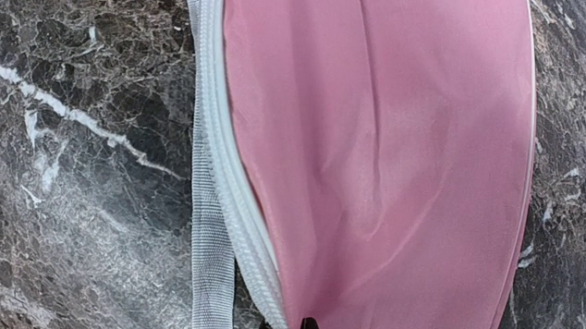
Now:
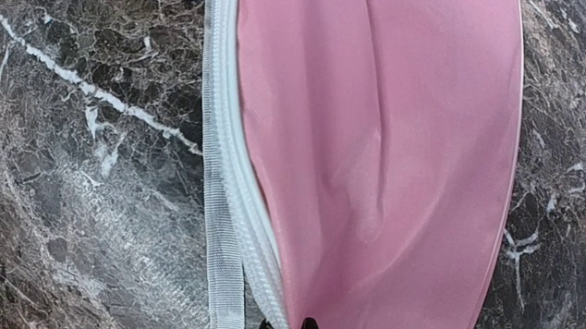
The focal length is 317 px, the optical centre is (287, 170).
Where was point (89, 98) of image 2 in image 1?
[28, 100]
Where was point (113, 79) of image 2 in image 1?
[54, 78]
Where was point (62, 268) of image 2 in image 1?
[9, 294]
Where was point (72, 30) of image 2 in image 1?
[14, 22]
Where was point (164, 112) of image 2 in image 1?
[108, 116]
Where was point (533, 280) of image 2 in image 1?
[527, 295]
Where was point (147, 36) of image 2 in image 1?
[92, 26]
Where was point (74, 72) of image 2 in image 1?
[14, 70]
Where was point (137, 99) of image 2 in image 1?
[79, 101]
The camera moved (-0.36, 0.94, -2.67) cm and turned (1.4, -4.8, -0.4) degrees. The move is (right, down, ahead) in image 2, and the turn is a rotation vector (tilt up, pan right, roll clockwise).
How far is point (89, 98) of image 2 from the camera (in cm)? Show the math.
Same point in image 1: (28, 100)
Lens distortion: too large to triangulate
Depth ~ 16.1 cm
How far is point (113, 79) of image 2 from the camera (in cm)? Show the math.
Same point in image 1: (54, 78)
Lens distortion: too large to triangulate
Depth ~ 16.2 cm
